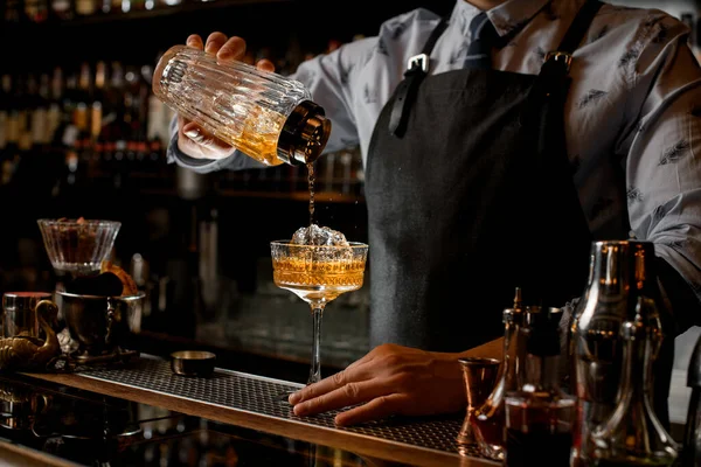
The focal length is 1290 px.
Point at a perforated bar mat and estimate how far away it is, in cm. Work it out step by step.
Location: (275, 408)
Edge pixels: (82, 373), (478, 450)
Apparent span = √((478 - 82)² + (450 - 373)²) = 403 px
True span ≈ 46.3 cm
Distance from the camera = focal length × true span / apparent span = 1290 × 46.3 / 403 = 148.2 cm
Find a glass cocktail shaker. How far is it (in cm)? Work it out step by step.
Location: (243, 106)
Edge pixels: (157, 67), (325, 144)
Apparent span = √((325 - 157)² + (144 - 67)²) = 185 px
True span ≈ 22.0 cm
Distance from the camera = focal length × true span / apparent span = 1290 × 22.0 / 185 = 153.4 cm
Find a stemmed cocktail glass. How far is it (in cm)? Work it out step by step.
Location: (318, 279)
Edge pixels: (313, 382), (319, 245)
Apparent span = √((319 - 313)² + (382 - 245)²) = 137 px
True span ≈ 15.7 cm
Distance from the camera = focal length × true span / apparent span = 1290 × 15.7 / 137 = 147.8 cm
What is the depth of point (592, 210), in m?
1.77
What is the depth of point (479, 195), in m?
1.76
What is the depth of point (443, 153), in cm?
181.0
